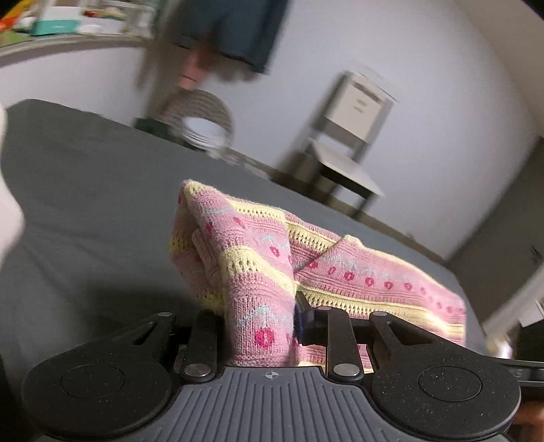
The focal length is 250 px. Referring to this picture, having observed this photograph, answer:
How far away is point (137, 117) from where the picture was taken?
1.162 metres

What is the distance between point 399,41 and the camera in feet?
3.640

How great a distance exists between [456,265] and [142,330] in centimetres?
313.3

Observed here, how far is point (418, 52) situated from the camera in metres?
1.145

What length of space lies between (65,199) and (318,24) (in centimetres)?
150.6

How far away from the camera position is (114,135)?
0.452m

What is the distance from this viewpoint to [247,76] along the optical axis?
1282mm

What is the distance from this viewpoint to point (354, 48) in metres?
1.167

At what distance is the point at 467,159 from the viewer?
1.628 m

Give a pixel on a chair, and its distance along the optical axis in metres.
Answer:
[346, 142], 1.511 metres

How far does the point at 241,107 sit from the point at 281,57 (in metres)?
0.394

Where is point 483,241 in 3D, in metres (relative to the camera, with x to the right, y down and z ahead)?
(2.307, 0.075, 2.077)

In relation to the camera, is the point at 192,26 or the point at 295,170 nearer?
the point at 192,26

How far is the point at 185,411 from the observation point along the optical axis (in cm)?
4.8

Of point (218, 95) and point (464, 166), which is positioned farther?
point (464, 166)

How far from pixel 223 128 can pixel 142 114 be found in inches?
19.70

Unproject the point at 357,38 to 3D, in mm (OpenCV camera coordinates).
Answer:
(512, -1161, 1126)

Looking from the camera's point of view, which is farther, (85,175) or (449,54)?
(449,54)
